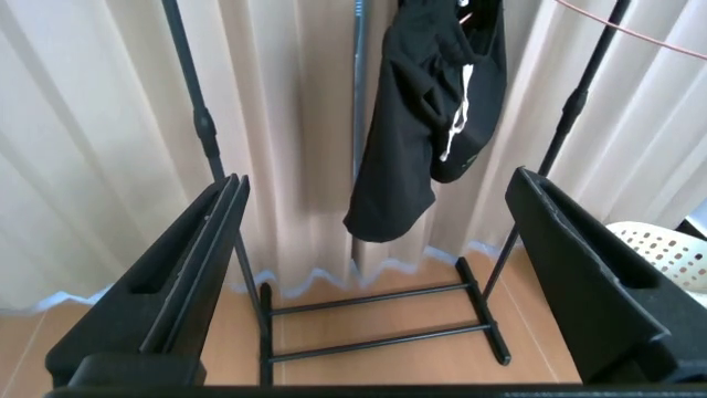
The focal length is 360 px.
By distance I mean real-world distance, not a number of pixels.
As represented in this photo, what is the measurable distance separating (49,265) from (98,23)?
2.888ft

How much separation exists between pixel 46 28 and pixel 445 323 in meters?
1.336

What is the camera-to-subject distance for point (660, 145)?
119.5cm

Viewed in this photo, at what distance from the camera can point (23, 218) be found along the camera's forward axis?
100.6 centimetres

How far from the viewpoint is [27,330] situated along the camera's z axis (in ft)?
4.140

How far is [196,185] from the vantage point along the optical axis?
100.8cm

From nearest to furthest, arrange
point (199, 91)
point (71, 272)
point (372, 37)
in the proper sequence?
point (199, 91)
point (372, 37)
point (71, 272)

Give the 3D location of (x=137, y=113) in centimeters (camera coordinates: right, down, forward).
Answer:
(-50.0, -20.1, 83.3)

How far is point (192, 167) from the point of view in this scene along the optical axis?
3.171 feet

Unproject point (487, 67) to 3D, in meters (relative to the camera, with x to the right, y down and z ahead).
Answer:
(0.297, -0.286, 0.781)

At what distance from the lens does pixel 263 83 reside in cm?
81.4

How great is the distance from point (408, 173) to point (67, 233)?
41.83 inches

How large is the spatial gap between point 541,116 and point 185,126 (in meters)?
0.993

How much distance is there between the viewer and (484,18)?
0.630 m

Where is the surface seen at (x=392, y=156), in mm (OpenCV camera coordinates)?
(66, -69, 577)

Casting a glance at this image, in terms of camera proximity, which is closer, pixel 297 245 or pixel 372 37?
pixel 372 37

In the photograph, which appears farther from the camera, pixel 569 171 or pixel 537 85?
pixel 569 171

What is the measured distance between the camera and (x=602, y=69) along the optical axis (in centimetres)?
98.4

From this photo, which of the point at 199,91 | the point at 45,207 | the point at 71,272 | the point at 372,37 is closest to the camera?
the point at 199,91

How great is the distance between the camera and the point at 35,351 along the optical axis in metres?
1.206

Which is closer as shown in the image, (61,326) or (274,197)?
(274,197)

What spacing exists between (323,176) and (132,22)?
581mm

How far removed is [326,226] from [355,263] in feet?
0.730
